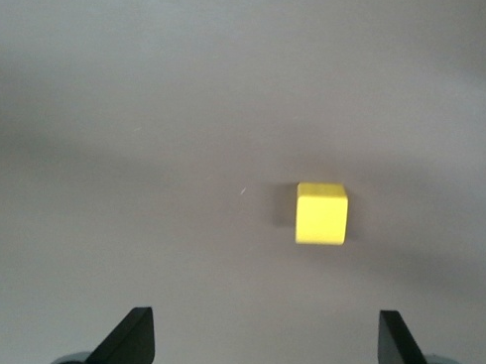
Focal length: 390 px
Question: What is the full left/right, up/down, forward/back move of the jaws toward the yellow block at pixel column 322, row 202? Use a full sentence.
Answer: Using the gripper's own axes, the move from the fingertips to the yellow block at pixel column 322, row 202 is 40 millimeters to the right, 12 millimeters up and 217 millimeters forward.

